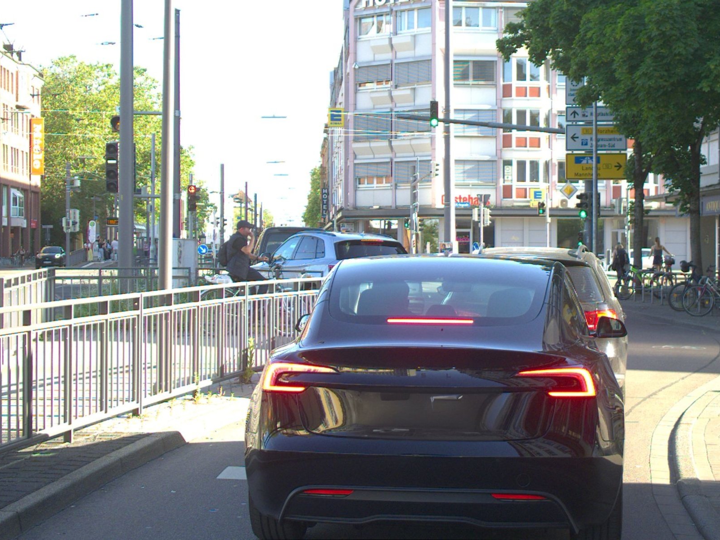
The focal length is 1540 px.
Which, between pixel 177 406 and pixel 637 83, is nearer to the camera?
pixel 177 406

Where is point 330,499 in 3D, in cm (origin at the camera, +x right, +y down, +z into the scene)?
(-13, 103, 694)

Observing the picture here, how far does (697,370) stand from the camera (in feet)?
59.4

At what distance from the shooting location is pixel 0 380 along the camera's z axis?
9.06 meters

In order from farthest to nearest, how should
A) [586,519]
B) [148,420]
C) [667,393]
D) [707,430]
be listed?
[667,393] > [707,430] > [148,420] > [586,519]

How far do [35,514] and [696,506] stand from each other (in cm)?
380

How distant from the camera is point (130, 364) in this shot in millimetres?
11313

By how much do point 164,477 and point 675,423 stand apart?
5.06m

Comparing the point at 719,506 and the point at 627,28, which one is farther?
the point at 627,28

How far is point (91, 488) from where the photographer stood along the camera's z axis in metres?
8.94

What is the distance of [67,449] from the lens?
1019 centimetres

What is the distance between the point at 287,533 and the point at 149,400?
14.1 feet

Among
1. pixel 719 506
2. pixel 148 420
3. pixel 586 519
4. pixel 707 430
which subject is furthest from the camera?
pixel 707 430

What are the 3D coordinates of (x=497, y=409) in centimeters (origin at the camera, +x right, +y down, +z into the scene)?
(61, 62, 683)

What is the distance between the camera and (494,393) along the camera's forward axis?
6.82m

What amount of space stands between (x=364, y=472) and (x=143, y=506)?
2385 mm

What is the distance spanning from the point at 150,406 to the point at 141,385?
0.67ft

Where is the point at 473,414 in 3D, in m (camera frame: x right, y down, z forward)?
(0.51, 0.64, 6.88)

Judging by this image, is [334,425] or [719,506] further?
[719,506]

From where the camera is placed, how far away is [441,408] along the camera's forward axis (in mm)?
6845

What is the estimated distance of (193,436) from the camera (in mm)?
11226

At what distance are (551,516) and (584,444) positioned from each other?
346mm

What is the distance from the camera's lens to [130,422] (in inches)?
456
